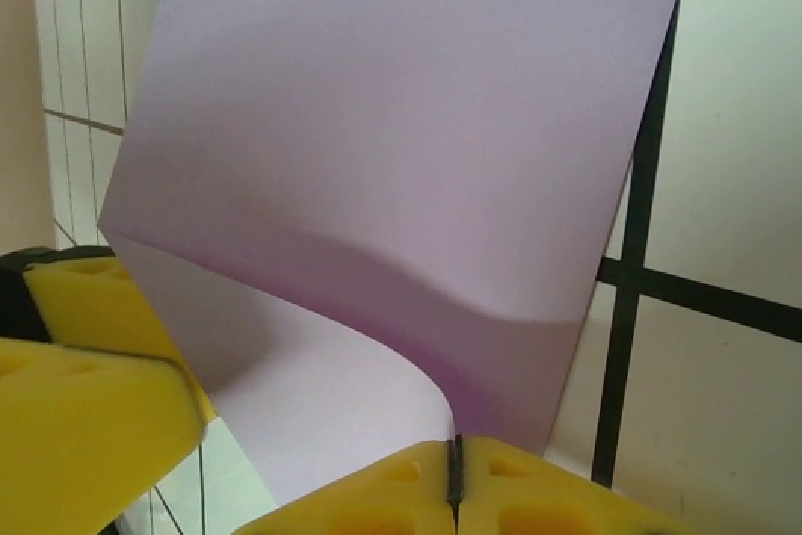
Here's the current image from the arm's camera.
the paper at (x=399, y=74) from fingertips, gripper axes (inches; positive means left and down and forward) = [0.4, -2.1, 1.9]
